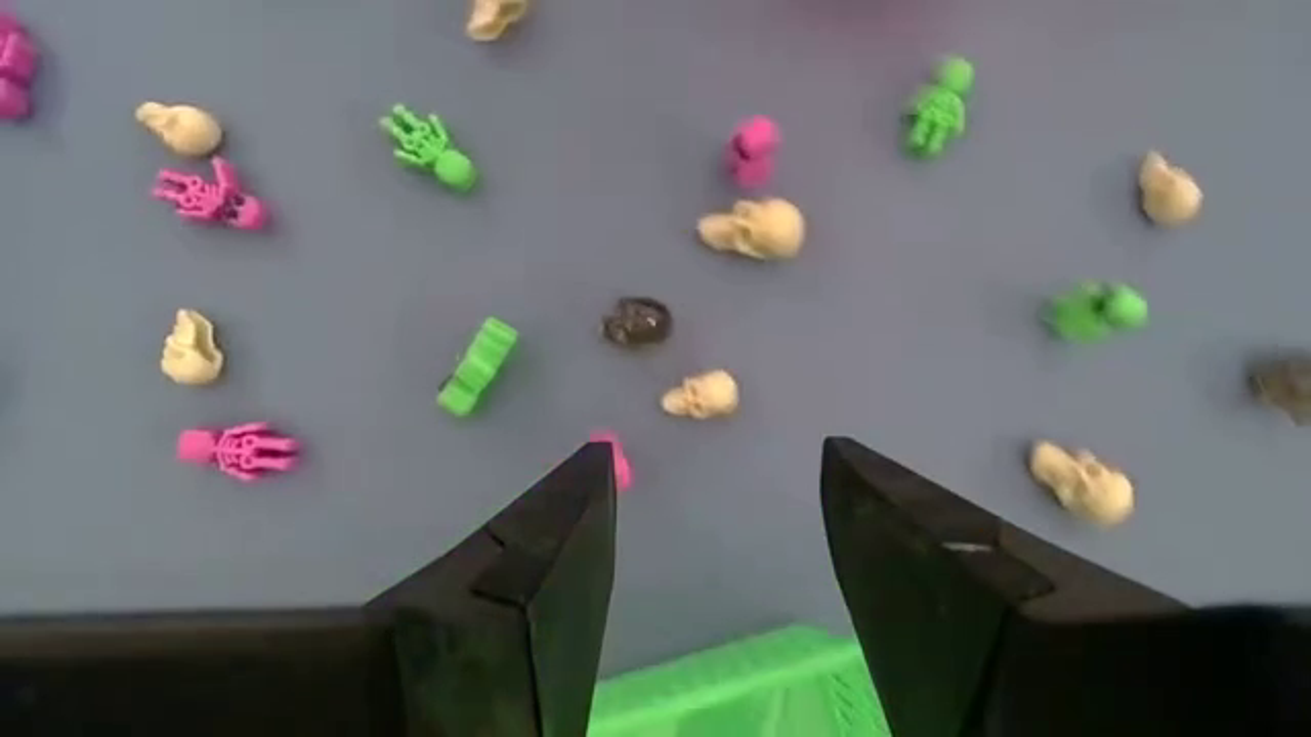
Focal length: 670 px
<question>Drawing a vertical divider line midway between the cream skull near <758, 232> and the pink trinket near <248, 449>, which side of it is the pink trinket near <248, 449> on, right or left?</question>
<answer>Left</answer>
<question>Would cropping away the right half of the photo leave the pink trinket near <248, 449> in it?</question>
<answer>Yes</answer>
